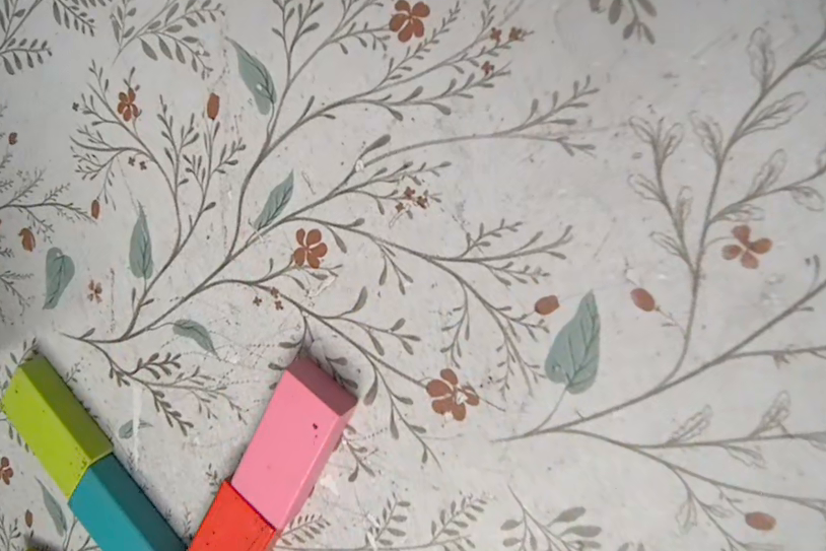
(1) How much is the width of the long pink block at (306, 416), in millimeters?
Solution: 31 mm
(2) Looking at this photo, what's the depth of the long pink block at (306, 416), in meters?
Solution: 0.263 m
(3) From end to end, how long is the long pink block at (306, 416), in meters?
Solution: 0.065 m
